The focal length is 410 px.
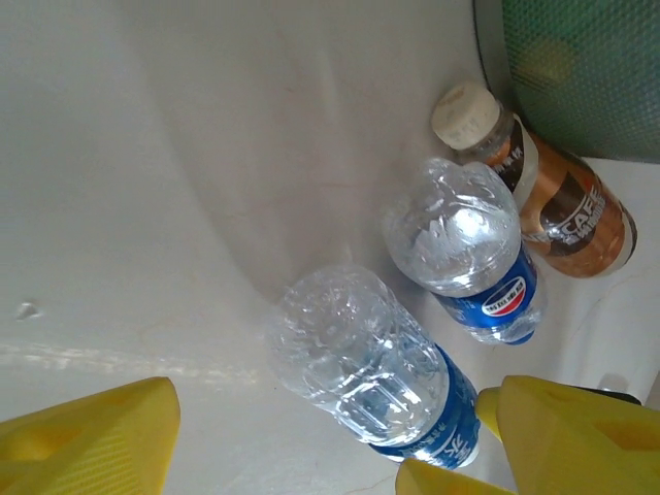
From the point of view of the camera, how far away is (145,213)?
0.509 feet

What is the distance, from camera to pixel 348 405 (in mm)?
165

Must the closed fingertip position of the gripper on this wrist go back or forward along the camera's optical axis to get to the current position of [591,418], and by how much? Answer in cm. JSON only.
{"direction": "back", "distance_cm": 2.4}

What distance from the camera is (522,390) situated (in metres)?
0.082

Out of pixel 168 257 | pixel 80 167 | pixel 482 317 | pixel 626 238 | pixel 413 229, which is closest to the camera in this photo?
pixel 80 167

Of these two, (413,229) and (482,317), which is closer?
(413,229)

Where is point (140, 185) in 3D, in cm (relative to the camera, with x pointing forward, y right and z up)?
(15.1, -7.1, 2.3)

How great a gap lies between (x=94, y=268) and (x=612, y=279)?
458 mm

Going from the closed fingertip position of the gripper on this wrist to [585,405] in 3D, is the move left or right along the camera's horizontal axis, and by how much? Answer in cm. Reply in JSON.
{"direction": "right", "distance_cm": 4.5}

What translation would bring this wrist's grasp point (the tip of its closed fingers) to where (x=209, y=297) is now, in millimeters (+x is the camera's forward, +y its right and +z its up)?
(84, -54, 13)

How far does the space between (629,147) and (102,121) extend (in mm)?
256

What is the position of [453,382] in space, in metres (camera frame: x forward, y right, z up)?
(0.201, 0.061, -0.067)

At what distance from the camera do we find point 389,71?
20.0 cm

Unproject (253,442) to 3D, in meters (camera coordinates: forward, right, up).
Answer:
(0.209, -0.040, -0.102)

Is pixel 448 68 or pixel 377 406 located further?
pixel 448 68

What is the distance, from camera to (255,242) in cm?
18.3

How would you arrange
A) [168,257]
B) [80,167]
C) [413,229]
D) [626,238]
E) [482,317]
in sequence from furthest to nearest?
[626,238] → [482,317] → [413,229] → [168,257] → [80,167]

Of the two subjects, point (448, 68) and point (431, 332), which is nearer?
point (448, 68)

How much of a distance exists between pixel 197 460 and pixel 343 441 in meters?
0.092

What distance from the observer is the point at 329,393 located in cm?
16.2

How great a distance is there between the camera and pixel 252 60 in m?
0.163

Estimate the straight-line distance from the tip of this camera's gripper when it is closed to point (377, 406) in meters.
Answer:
0.086

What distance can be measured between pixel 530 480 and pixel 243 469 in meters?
0.171

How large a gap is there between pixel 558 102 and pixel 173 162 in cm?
19.7

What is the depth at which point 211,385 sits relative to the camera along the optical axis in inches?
7.42

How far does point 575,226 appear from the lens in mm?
232

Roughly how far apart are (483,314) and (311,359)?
0.328 feet
